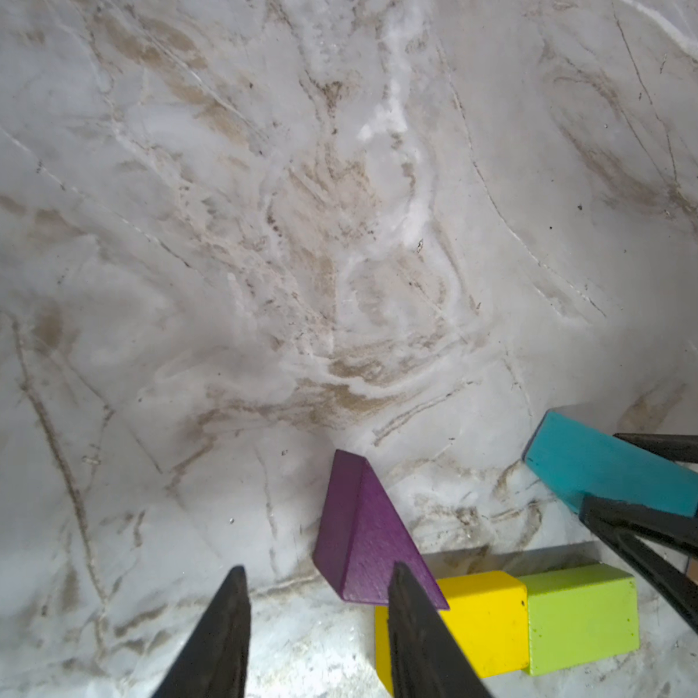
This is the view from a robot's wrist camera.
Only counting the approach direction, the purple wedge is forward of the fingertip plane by 0.024 meters.
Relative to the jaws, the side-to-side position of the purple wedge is 0.014 meters to the right.
